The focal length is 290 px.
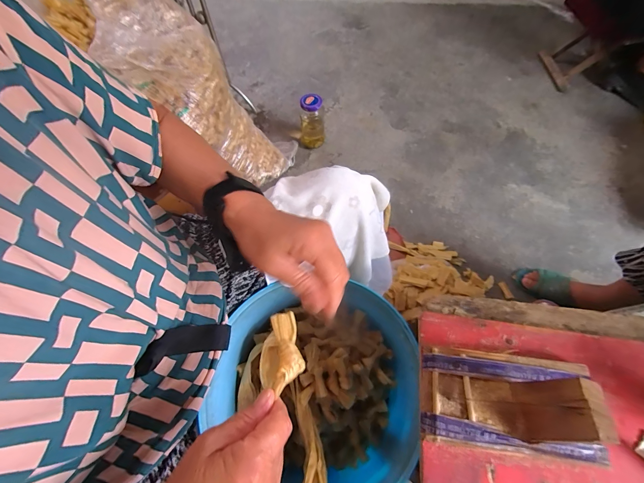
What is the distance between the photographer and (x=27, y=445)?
0.201 m

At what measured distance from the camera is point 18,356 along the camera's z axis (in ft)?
0.636

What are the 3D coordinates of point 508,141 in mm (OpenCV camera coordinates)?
(687, -367, 1056)

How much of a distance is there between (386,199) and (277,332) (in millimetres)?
302

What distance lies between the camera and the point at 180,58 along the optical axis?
2.138ft

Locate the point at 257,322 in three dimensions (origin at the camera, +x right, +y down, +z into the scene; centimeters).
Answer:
(-11.3, 14.1, 49.9)

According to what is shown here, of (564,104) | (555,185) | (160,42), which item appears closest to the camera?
(160,42)

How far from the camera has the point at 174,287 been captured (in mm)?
319

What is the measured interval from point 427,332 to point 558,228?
0.839 m

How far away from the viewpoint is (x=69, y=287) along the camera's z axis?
0.214m

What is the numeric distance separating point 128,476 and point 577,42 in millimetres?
1883

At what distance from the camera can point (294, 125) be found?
113.6 centimetres

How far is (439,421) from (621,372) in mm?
214

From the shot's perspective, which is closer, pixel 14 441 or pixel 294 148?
pixel 14 441

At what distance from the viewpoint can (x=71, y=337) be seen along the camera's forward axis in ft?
0.753

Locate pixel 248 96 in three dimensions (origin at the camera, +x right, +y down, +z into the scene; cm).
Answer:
(-31.4, -62.1, 122.9)

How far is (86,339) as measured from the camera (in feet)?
0.802

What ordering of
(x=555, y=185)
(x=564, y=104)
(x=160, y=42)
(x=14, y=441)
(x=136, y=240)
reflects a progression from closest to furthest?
(x=14, y=441)
(x=136, y=240)
(x=160, y=42)
(x=555, y=185)
(x=564, y=104)

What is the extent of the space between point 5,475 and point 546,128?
4.903ft

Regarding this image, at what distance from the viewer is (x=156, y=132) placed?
12.55 inches

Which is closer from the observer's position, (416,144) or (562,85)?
(416,144)

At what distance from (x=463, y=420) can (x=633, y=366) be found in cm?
20.7

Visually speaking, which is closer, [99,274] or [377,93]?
[99,274]
